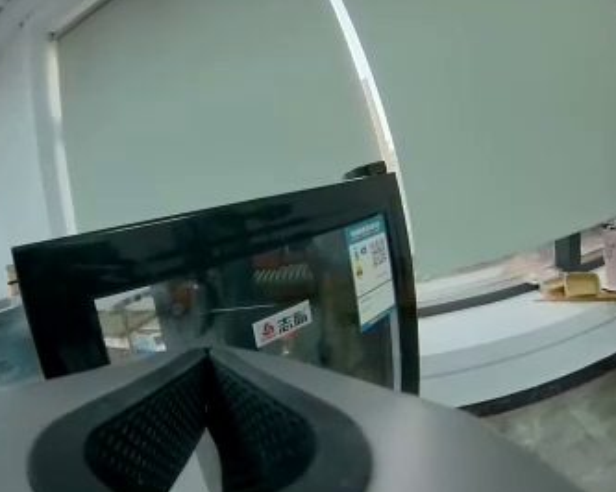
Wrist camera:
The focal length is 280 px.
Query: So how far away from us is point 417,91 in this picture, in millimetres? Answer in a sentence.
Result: Measured from the camera, point 417,91 is 1062 millimetres away.
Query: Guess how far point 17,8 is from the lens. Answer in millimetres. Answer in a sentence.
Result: Point 17,8 is at a depth of 737 millimetres.
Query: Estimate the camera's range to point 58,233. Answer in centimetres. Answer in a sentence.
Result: Seen from the camera, point 58,233 lies at a depth of 113.7 centimetres.
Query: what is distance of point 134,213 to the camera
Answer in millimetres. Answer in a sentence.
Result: Looking through the camera, point 134,213 is about 1237 millimetres away.
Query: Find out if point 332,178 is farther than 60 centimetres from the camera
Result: Yes.
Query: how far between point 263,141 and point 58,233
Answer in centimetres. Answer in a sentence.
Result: A straight line from point 263,141 to point 58,233 would be 124.5 centimetres long.
